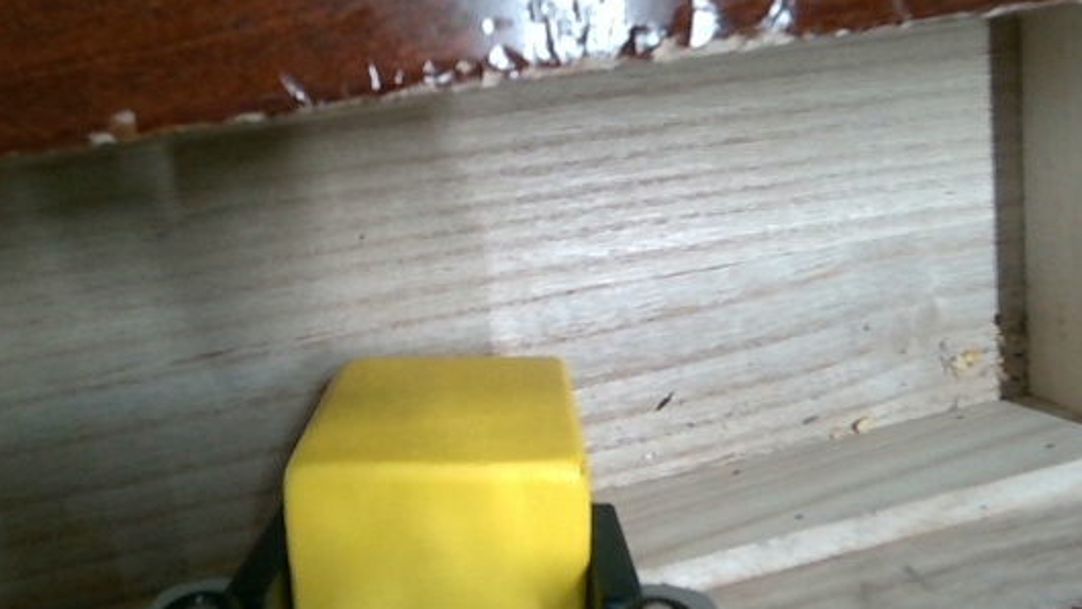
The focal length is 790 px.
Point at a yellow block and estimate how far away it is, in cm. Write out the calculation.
Pixel: (433, 485)
Opposite edges: (288, 538), (588, 538)
Size in pixels = 588 - 288 = 300 px
Physical size ≈ 4.9 cm
Depth = focal length × physical size / size in pixels = 790 × 4.9 / 300 = 12.9 cm
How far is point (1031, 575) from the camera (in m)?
0.167
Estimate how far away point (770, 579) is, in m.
0.175
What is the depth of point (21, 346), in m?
0.177
